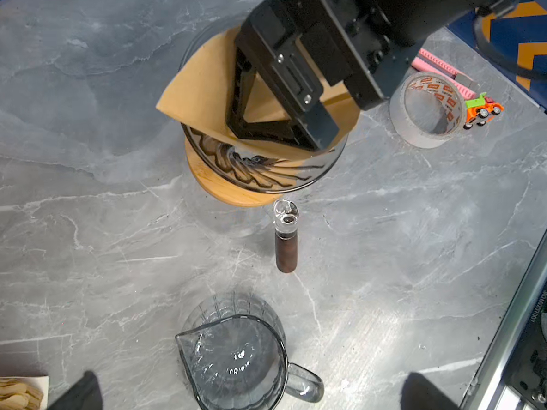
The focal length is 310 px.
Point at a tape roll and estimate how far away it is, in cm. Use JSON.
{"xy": [435, 84], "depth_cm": 42.1}
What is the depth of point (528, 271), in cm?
39.8
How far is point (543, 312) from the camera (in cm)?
37.8
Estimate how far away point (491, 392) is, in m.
0.36
